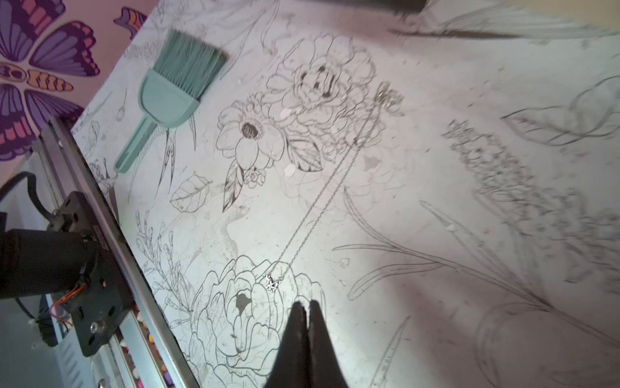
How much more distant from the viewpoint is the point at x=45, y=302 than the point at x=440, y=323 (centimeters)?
approx. 11.4 centimeters
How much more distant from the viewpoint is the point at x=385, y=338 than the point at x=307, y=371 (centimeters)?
approx. 7.9 centimeters
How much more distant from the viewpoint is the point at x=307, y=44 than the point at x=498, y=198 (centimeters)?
approx. 8.8 centimeters
